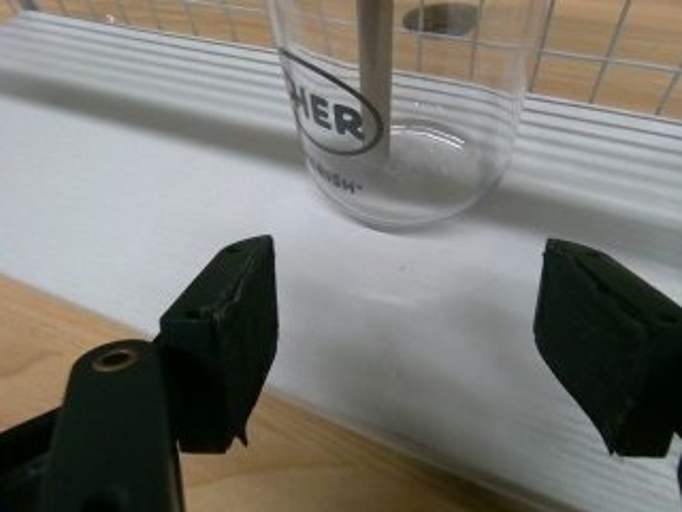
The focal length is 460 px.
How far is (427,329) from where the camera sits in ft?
0.441

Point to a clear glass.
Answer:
[403, 118]

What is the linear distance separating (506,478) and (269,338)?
68 millimetres

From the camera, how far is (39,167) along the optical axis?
0.203 m

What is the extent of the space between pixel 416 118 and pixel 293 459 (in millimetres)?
100

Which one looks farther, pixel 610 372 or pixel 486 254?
pixel 486 254

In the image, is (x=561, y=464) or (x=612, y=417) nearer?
(x=612, y=417)

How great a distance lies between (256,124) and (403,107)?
0.104m

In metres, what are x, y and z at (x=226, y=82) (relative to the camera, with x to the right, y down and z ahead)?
(-0.054, -0.082, 0.223)

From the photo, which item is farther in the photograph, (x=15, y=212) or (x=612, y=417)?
(x=15, y=212)

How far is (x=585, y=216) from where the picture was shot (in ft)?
0.496

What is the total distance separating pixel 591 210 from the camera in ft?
0.500

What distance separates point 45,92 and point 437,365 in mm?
233

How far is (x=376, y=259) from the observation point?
0.151m

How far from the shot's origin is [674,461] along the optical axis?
0.297 feet

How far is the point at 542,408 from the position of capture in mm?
117

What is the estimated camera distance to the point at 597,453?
0.110 m

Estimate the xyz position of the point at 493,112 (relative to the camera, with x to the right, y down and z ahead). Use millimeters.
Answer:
(41, -39, 122)
